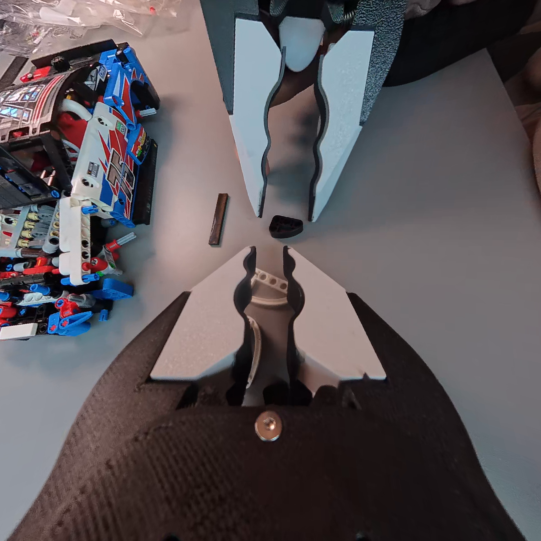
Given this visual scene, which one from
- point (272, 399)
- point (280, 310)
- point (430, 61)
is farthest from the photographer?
point (430, 61)

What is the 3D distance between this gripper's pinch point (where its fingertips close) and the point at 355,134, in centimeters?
8.6

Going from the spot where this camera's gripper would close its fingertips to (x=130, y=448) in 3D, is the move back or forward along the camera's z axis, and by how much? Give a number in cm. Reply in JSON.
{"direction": "back", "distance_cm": 10.6}

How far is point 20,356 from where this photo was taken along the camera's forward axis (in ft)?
0.559

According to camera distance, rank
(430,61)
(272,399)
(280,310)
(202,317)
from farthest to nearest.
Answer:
1. (430,61)
2. (280,310)
3. (272,399)
4. (202,317)

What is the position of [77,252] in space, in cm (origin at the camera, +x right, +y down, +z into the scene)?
(-12.9, -1.2, 15.1)

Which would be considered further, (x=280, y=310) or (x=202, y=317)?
(x=280, y=310)

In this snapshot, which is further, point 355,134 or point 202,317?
point 355,134

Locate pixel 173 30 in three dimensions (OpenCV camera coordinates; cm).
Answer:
(-13.1, -32.7, 30.9)

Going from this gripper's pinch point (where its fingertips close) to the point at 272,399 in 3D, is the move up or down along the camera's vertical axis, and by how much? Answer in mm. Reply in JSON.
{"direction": "down", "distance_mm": 90}

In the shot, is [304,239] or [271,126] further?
[271,126]

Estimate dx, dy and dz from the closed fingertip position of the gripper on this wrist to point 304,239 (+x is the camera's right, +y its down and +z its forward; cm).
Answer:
(2.6, -0.9, 1.7)

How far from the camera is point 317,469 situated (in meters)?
0.044

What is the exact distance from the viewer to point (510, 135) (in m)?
0.173

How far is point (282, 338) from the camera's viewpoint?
147mm

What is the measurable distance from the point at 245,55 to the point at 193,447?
0.543 ft

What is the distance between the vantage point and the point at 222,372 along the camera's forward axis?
6.7 cm

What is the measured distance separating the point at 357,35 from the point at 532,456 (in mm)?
224

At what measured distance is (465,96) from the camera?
192 millimetres

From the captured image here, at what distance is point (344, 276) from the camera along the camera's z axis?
15.5cm

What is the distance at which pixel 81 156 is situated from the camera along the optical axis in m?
0.168

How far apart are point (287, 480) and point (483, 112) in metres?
0.277

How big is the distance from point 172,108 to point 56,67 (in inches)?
3.78

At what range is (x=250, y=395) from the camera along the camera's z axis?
0.138 metres

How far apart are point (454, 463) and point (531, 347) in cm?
12.9

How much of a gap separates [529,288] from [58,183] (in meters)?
0.314

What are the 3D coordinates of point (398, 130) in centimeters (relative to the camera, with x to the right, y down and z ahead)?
(10.8, -11.8, 19.1)
